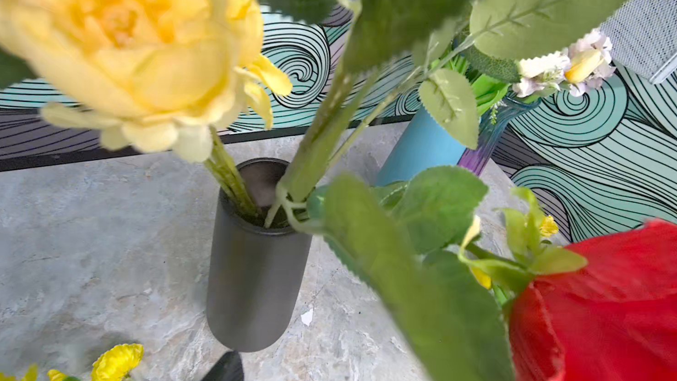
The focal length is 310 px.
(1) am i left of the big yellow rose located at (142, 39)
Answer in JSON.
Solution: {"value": false}
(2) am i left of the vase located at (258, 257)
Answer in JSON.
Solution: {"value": false}
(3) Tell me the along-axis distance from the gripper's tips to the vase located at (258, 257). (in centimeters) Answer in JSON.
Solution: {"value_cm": 11.1}
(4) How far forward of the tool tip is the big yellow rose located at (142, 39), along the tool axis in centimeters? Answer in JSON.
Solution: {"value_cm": 1.9}
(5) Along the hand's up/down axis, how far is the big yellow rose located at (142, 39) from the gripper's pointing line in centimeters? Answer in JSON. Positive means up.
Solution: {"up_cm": 8.4}
